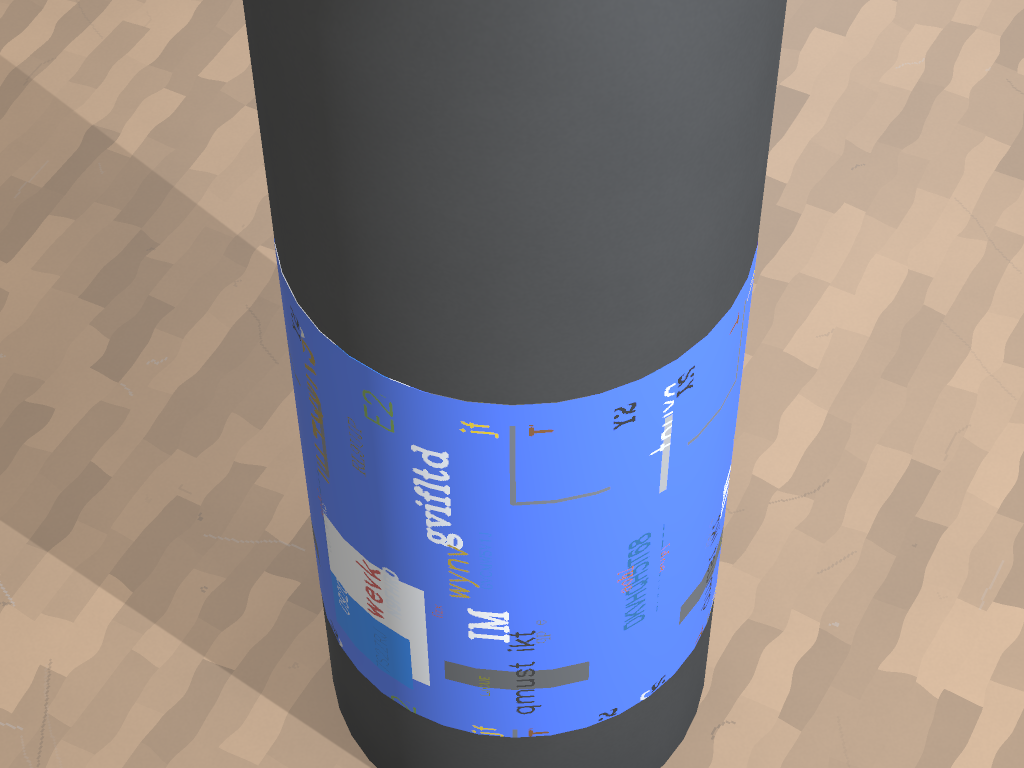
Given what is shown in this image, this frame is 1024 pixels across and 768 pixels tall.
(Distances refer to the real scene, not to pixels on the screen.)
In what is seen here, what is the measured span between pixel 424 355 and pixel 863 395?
228 millimetres

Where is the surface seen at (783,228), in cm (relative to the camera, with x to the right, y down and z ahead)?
(7.4, -4.2, 61.5)

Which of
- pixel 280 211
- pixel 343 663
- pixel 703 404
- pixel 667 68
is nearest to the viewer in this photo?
pixel 667 68

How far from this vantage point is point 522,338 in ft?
1.214

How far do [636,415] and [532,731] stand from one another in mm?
105

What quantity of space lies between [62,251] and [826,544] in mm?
220

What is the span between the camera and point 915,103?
0.644m

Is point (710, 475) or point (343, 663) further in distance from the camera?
point (343, 663)

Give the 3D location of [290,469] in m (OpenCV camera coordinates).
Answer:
(-0.056, 0.021, 0.567)

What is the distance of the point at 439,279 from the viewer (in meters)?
0.361

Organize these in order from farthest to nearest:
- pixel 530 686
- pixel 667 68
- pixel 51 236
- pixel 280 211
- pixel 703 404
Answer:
pixel 51 236 > pixel 530 686 > pixel 703 404 > pixel 280 211 > pixel 667 68

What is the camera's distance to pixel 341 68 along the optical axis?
1.093 feet

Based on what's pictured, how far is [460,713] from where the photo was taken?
0.470 metres

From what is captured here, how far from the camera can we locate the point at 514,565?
42.3cm

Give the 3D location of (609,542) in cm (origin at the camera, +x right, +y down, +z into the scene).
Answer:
(1.8, 3.0, 42.3)

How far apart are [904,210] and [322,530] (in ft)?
0.757

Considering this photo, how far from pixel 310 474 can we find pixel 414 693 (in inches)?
2.19

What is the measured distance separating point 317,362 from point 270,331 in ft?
0.632

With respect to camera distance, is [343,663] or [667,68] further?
[343,663]

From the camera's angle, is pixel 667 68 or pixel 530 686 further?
pixel 530 686

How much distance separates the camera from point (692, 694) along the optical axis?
50.9 cm

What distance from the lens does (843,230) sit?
0.615m

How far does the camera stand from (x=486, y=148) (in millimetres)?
335
